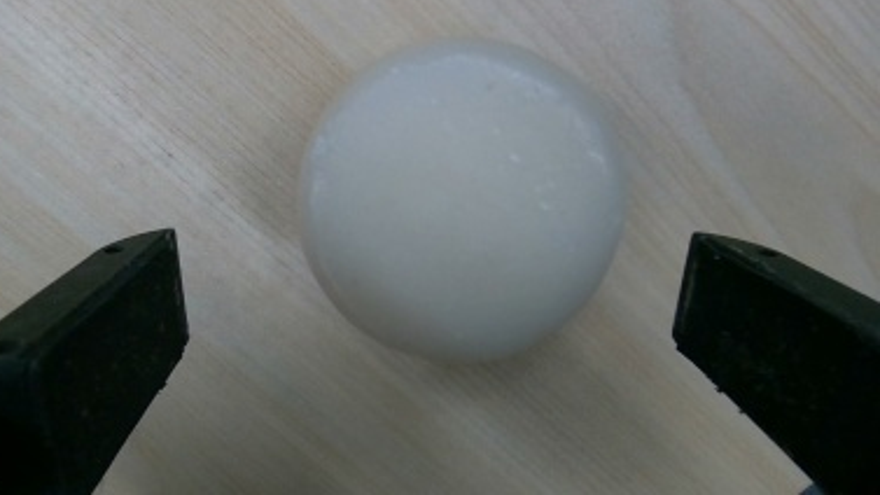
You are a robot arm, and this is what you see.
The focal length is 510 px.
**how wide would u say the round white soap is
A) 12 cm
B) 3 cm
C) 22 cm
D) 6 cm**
D

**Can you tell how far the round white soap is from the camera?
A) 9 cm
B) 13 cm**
A

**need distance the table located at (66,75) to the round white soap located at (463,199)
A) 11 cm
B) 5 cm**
A

